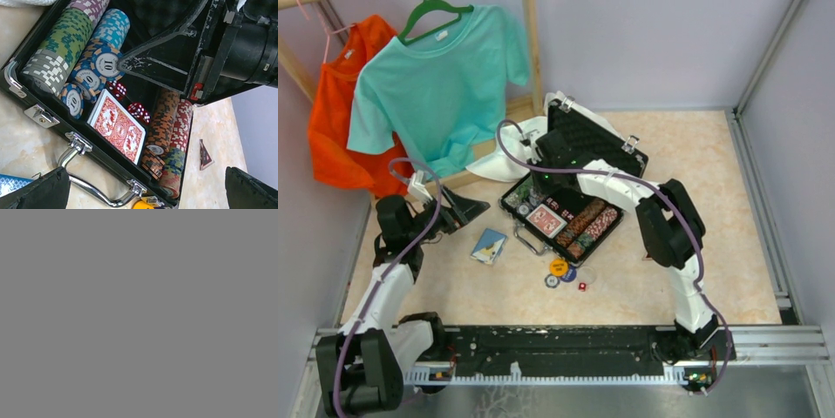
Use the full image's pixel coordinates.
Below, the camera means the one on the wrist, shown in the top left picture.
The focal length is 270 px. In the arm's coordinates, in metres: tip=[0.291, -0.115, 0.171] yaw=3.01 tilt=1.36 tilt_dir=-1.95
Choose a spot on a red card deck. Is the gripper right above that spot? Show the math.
Red card deck: at (118, 125)
Spot straight below the gripper: (12, 201)
Offset right in the picture ≈ 0.099 m
Offset up in the picture ≈ 0.103 m
Picture right, in the arm's axes = (cos(yaw), sin(yaw)) = (cos(3.01), sin(3.01)) = (-0.991, 0.131)
Picture up, in the arm's axes = (-sin(yaw), cos(yaw)) = (-0.131, -0.991)
Move = offset right * picture right + offset up * picture up = 0.099 * (-0.991, 0.131) + 0.103 * (-0.131, -0.991) = (-0.112, -0.089) m
New position = tip + move = (0.291, -0.115) + (-0.112, -0.089) = (0.179, -0.204) m
Length of the move = sqrt((-0.112)^2 + (-0.089)^2) = 0.143 m
Lined up (within 0.02 m)? 0.143 >= 0.02, so no
